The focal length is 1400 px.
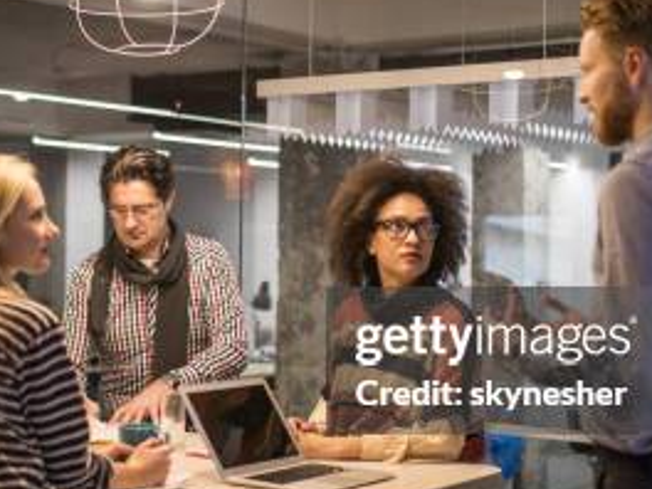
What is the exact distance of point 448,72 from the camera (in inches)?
190

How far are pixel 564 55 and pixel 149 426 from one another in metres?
2.17

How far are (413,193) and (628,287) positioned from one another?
45.7 inches

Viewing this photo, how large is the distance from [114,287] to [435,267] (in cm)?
106

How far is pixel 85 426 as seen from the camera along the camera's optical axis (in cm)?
252

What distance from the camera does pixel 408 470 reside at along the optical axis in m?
3.05

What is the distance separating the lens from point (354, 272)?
11.2 ft

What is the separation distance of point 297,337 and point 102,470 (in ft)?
8.86

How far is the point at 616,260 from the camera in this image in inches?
87.7

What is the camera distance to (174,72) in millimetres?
5772

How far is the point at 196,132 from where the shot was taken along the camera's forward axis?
18.6ft

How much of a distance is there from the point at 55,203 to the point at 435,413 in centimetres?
315

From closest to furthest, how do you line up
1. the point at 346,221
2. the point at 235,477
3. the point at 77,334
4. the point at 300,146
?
1. the point at 235,477
2. the point at 346,221
3. the point at 77,334
4. the point at 300,146

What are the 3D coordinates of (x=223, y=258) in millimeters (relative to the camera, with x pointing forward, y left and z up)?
(4096, 301, -40)

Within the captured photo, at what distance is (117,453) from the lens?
281 centimetres

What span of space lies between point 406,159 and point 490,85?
1.26 ft

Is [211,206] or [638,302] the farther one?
[211,206]

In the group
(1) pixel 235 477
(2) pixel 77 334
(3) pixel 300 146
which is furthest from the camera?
(3) pixel 300 146

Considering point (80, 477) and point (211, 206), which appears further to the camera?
point (211, 206)

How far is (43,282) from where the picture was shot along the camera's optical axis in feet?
20.0

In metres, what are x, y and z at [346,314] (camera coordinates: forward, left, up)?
(3.42, -0.05, -0.17)

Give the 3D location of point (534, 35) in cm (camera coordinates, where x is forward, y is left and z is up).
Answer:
(466, -68, 69)

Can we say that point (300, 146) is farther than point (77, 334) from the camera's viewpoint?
Yes
